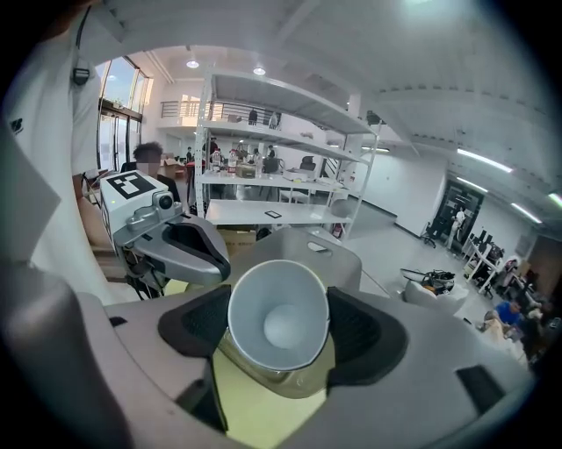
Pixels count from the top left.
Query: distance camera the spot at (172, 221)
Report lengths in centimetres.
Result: approximately 14.8 cm
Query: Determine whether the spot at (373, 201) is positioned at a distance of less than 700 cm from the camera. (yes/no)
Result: yes
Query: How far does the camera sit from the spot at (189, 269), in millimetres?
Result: approximately 97 mm
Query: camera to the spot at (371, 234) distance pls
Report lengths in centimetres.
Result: approximately 313.0 cm
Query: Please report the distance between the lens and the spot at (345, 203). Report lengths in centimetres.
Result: approximately 175.2 cm
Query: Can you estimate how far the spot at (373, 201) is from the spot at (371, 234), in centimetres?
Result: approximately 285.0 cm
